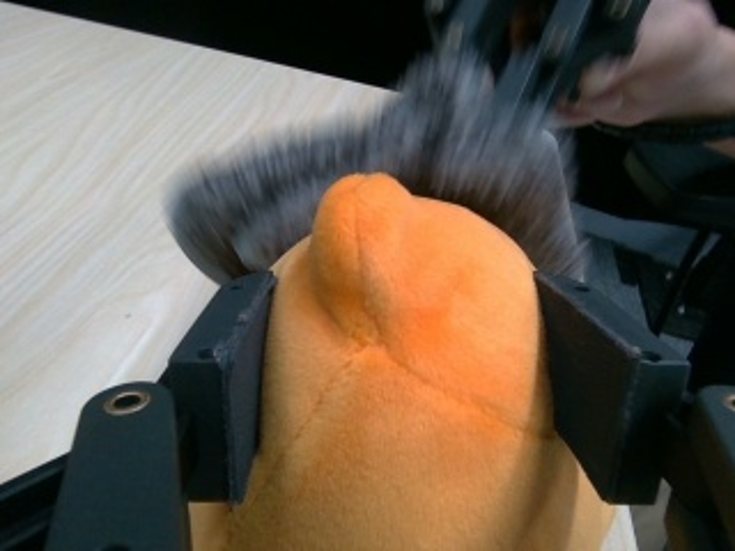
<question>What depth would a depth sensor at the camera report for the orange plush at (412, 379)? (in cm)</question>
<answer>As far as I can tell, the orange plush at (412, 379) is 7.5 cm from the camera.</answer>
<question>Range to pixel (681, 299)? (in cm)</question>
<answer>Pixel (681, 299) lies at roughly 135.0 cm from the camera.</answer>
<question>Tell which is farther away: pixel (419, 193) or pixel (364, 237).</question>
<answer>Between pixel (419, 193) and pixel (364, 237), the one lying at greater depth is pixel (419, 193).</answer>
<question>Pixel (276, 88) vs pixel (483, 478): is the first one farther from the camera? Yes or no?</question>
<answer>yes</answer>
<question>From the camera, how far is pixel (267, 67)? (in cm)</question>
<answer>The estimated depth of pixel (267, 67) from the camera is 48.2 cm.</answer>
<question>Estimate how far from the lens pixel (717, 207) is. (in cm)</question>
<answer>Pixel (717, 207) has a depth from the camera of 32.0 cm.</answer>
